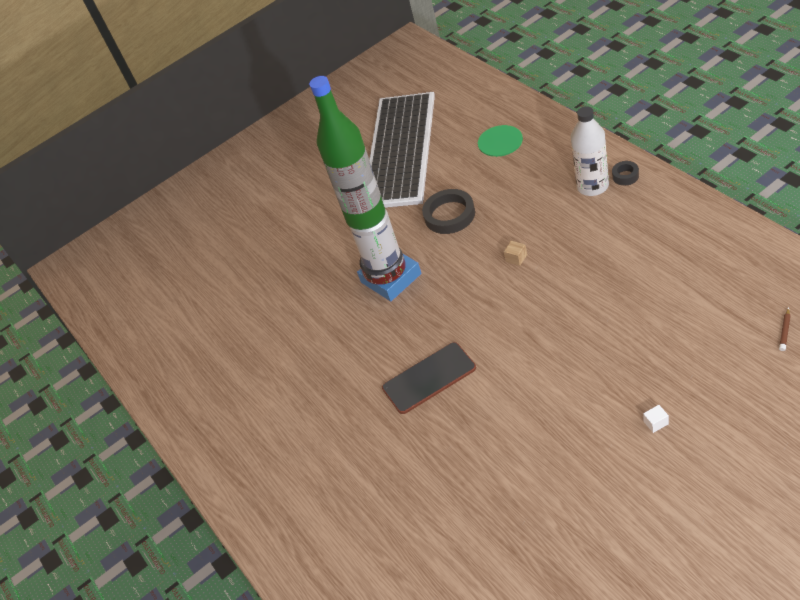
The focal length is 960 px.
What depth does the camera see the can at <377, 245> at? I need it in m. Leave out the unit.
1.75

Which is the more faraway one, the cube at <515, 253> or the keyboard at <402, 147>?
keyboard

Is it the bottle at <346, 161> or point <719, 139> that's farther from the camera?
point <719, 139>

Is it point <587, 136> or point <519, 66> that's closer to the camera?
point <587, 136>

